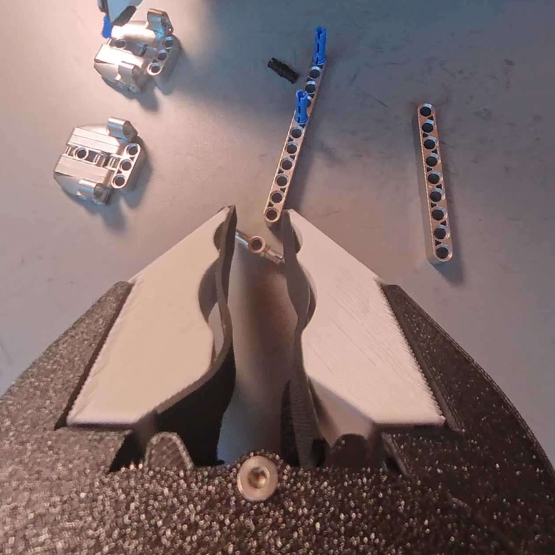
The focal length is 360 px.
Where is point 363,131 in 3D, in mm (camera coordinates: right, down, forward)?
(39, -69, 163)

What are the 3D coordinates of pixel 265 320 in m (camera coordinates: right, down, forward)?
(-0.006, 0.017, 0.152)

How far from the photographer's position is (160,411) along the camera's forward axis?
2.60 inches

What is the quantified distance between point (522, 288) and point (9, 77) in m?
0.271

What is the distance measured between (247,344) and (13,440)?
95mm

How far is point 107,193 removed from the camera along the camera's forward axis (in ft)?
0.530

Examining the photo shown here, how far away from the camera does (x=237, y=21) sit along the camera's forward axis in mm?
177

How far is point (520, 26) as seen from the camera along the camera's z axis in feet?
0.546

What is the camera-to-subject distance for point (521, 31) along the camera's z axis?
16.6 centimetres

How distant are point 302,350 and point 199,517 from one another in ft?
0.121

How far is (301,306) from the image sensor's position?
0.356 feet

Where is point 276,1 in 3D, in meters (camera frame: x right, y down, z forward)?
(-0.001, -0.147, 0.178)

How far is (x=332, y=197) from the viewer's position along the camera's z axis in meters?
0.159

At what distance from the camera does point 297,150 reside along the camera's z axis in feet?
0.519

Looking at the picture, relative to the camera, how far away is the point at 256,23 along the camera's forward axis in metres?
0.176
